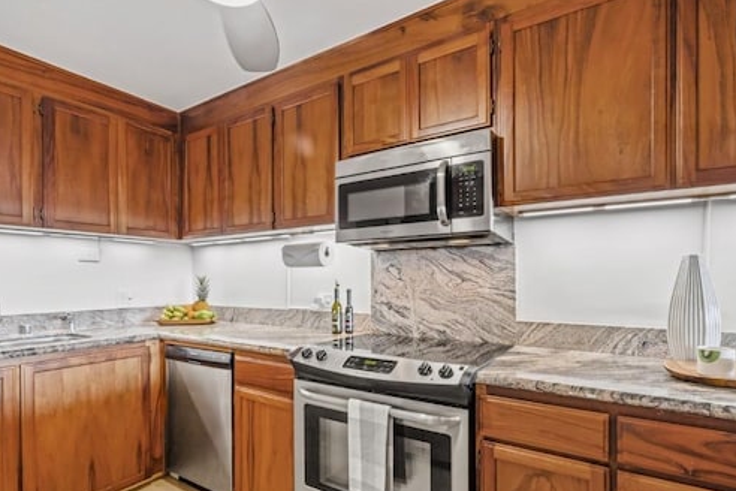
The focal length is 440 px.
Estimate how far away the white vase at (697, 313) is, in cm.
151.5
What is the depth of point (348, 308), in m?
2.541
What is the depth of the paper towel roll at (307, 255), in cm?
257.0
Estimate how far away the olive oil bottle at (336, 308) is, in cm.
253.5
